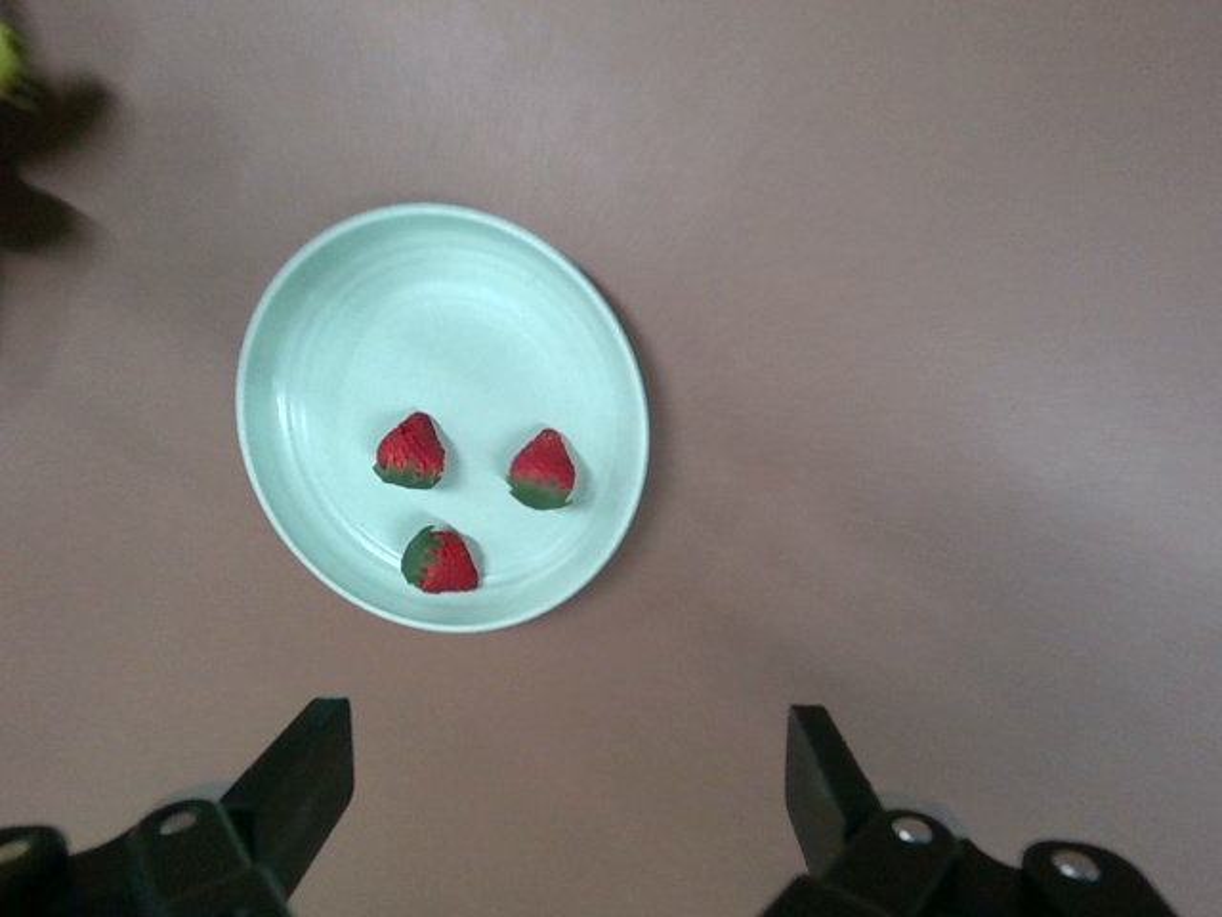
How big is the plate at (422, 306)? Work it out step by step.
True size ≈ 19.9 cm
Edge pixels: (442, 205), (442, 629)
Size in the image = 629 − 205 = 424 px
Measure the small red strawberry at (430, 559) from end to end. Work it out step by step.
True size ≈ 3.2 cm
Edge pixels: (401, 561), (469, 557)
Size in the image = √((469 − 401)² + (561 − 557)²) = 68 px
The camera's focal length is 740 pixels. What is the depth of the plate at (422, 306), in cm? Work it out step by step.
Distance = focal length × true size ÷ size in the image = 740 × 19.9 ÷ 424 = 34.7 cm
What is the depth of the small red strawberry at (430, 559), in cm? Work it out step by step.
Distance = focal length × true size ÷ size in the image = 740 × 3.2 ÷ 68 = 34.8 cm
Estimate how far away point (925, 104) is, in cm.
30.2
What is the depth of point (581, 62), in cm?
31.8
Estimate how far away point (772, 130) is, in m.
0.313
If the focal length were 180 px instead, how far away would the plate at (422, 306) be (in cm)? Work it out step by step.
Distance = focal length × true size ÷ size in the image = 180 × 19.9 ÷ 424 = 8.4 cm
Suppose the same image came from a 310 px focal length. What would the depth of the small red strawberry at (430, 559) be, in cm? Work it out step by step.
Distance = focal length × true size ÷ size in the image = 310 × 3.2 ÷ 68 = 14.6 cm
